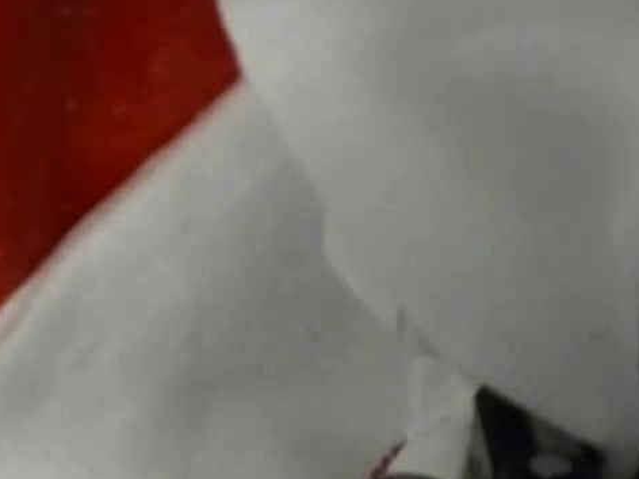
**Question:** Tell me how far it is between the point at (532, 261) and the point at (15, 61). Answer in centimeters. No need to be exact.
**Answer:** 8

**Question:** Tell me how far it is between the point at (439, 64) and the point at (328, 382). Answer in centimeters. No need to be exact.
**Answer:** 6

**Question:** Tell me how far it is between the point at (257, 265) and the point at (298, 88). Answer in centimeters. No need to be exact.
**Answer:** 3

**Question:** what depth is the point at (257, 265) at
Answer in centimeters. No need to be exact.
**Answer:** 17

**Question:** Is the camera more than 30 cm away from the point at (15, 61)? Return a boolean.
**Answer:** false

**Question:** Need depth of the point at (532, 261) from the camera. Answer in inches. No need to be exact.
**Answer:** 6

